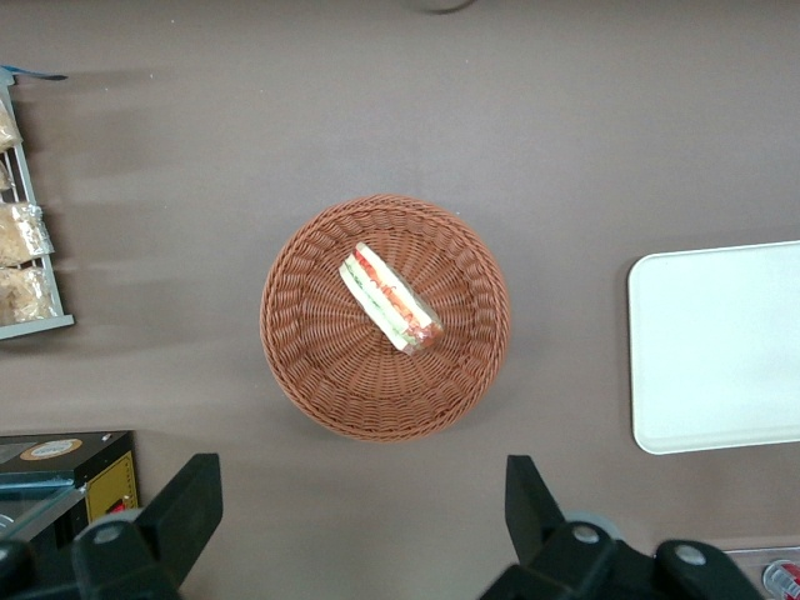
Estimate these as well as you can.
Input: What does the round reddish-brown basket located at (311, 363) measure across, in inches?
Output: Roughly 11.5 inches.
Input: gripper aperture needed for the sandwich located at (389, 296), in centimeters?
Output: Roughly 5.4 centimeters.
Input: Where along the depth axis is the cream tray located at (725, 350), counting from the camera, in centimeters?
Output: Roughly 62.8 centimeters.
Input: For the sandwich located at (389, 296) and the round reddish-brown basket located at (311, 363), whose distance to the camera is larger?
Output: The round reddish-brown basket.
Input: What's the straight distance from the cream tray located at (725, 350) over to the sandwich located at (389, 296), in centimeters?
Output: Roughly 45.3 centimeters.
